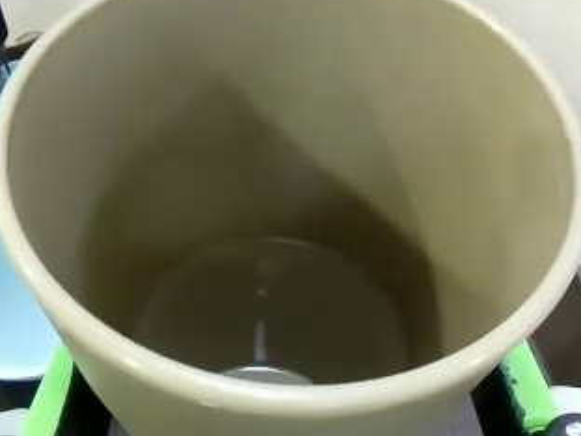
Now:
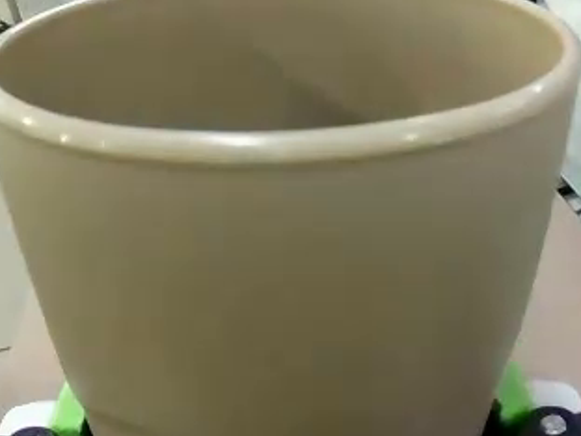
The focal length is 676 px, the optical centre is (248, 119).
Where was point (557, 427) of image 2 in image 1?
on the gripper
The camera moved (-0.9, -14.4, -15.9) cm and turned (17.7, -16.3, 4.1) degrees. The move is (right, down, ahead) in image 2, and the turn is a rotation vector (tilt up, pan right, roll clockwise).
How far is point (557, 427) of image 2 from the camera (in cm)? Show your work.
Match in image 1: it moves with the camera, so can't triangulate
Depth by eye ≈ 8.9 cm
